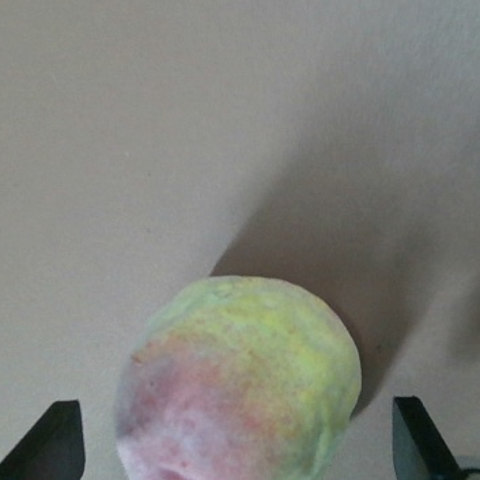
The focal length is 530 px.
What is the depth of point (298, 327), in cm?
15.3
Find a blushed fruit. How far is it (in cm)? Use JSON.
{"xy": [241, 385], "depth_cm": 13.7}
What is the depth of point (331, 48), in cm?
16.7
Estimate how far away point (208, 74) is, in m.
0.18
